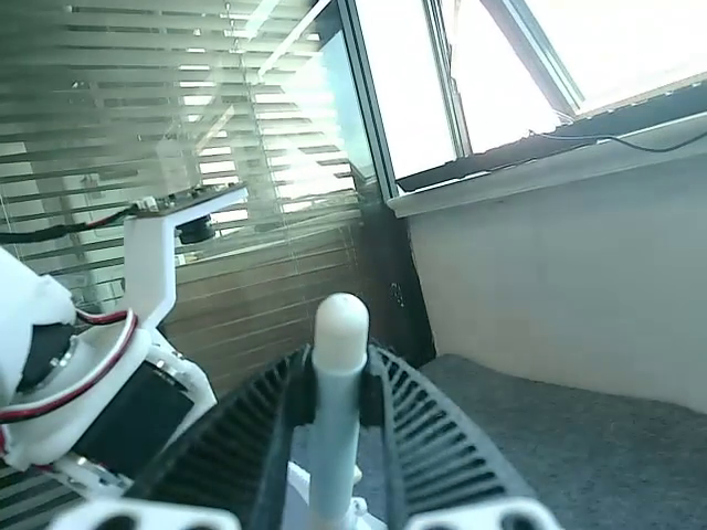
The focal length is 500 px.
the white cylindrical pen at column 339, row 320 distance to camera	119 millimetres
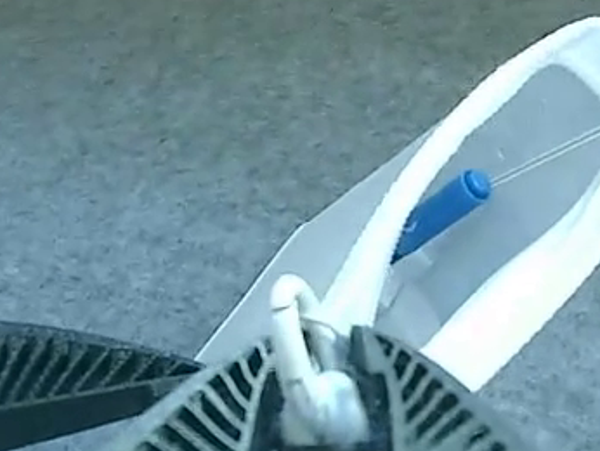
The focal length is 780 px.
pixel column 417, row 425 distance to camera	105 millimetres
